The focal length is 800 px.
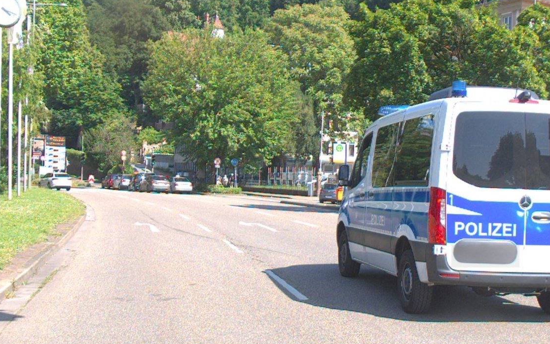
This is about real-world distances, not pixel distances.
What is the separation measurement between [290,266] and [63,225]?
9.61 metres

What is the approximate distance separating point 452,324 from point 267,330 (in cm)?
197

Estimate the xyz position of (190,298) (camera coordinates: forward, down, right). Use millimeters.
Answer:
(9891, 1498, -1051)

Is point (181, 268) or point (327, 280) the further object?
point (181, 268)

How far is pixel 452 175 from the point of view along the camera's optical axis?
8051mm

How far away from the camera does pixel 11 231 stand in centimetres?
1699

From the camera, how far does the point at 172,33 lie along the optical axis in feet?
245

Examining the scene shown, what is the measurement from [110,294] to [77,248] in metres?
6.52

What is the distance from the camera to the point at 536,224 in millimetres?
8086

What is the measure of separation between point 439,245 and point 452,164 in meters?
0.85

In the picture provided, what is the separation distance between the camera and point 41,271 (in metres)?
12.5

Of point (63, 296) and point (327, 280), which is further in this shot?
point (327, 280)

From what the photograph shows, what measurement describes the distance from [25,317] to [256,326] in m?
2.42

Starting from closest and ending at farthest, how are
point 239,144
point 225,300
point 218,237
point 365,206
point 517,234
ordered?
point 517,234
point 225,300
point 365,206
point 218,237
point 239,144

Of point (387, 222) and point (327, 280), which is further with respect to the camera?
point (327, 280)

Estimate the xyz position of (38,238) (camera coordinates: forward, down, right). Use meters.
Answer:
(16.02, 1.27, -4.77)

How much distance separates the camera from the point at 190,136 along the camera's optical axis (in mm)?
70606

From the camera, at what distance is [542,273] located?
809 cm

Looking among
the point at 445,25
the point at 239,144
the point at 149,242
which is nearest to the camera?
the point at 149,242

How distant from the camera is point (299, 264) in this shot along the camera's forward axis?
13.4 metres

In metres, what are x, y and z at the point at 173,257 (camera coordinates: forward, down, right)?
(14.64, 1.50, -1.86)

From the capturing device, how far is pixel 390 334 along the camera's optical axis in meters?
7.60

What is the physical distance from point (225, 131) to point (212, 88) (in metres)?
3.69
